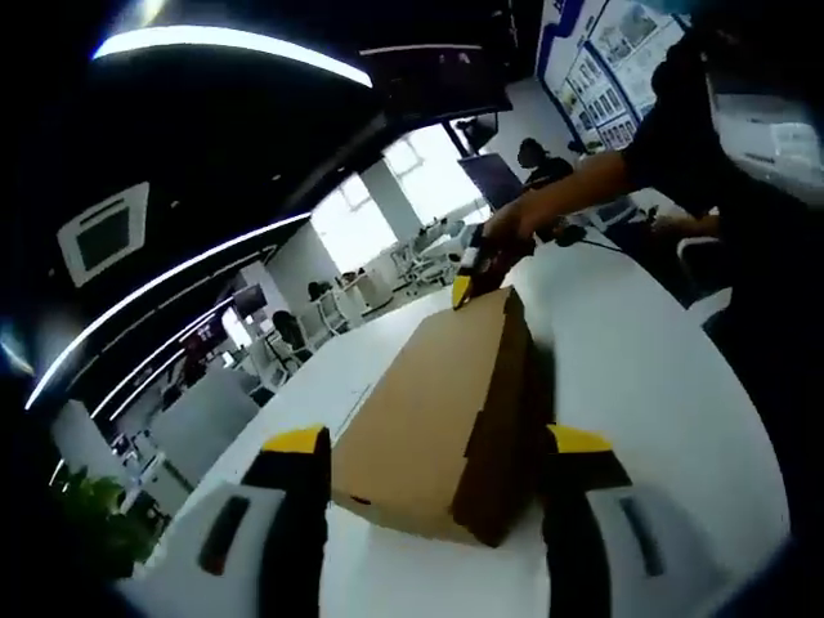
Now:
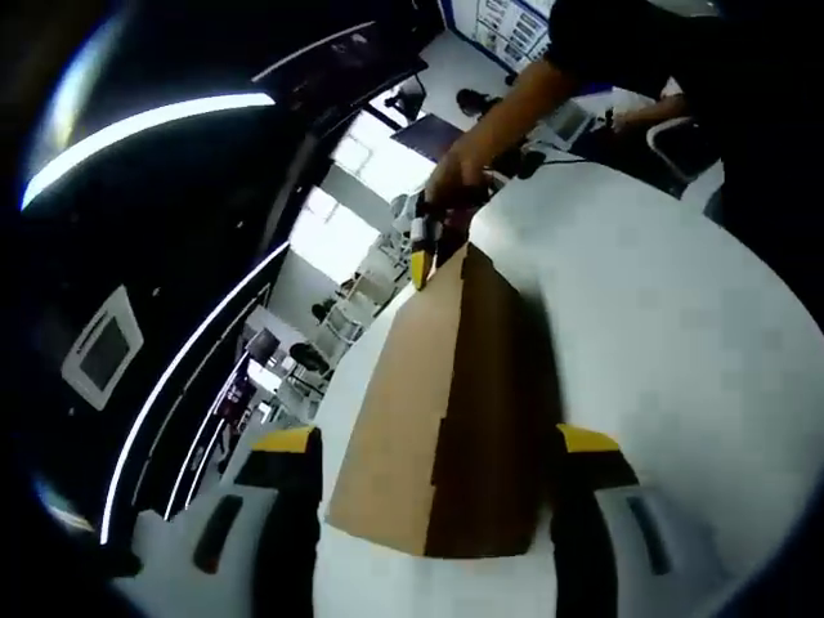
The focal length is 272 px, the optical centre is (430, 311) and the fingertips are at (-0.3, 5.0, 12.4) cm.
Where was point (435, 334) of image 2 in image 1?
[467, 352]
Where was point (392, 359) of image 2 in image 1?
[412, 360]
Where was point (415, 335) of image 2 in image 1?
[441, 347]
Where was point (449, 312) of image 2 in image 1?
[487, 337]
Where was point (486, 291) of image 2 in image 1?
[517, 330]
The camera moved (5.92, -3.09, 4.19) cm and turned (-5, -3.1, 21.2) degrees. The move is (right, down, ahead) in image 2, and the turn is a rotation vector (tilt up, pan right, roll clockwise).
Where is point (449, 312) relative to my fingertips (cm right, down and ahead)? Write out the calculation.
Match in image 1: (487, 337)
Lens distortion: small
Without the rotation = (487, 337) rotated by (5, 3.1, -21.2) degrees = (503, 289)
Disparity in x = 503 - 449 = 54 px
Pixels from centre = 503 - 430 = 73 px
Depth = (focal length * move right - pixels from centre * move ahead) / disparity = (272 * 5.92 - 73 * 4.19) / 54 = (1610.24 - 305.87) / 54 = 1304.37 / 54 = 24.2 cm
Right of the camera = (x - centre x) * depth / focal length = (449 - 430) * 24.2 / 272 = 1.7 cm
Down from the camera = (y - centre y) * depth / focal length = (312 - 311) * 24.2 / 272 = 0.1 cm
From the fingertips = (right, down, depth) - fingertips = (1.7, 0.1, 24.2) - (-0.3, 5.0, 12.4) = (2.0, -4.9, 11.8) cm
Between the fingers? no
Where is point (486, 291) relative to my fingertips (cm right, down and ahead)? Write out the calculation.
Match in image 1: (517, 330)
Lens distortion: small
Without the rotation = (517, 330) rotated by (5, 3.1, -21.2) degrees = (530, 271)
Disparity in x = 530 - 486 = 44 px
Pixels from centre = 530 - 430 = 100 px
Depth = (focal length * move right - pixels from centre * move ahead) / disparity = (272 * 5.92 - 100 * 4.19) / 44 = (1610.24 - 419) / 44 = 1191.24 / 44 = 27.1 cm
Right of the camera = (x - centre x) * depth / focal length = (486 - 430) * 27.1 / 272 = 5.6 cm
Down from the camera = (y - centre y) * depth / focal length = (291 - 311) * 27.1 / 272 = -2.0 cm
From the fingertips = (right, down, depth) - fingertips = (5.6, -2.0, 27.1) - (-0.3, 5.0, 12.4) = (5.9, -7.0, 14.7) cm
Between the fingers? no
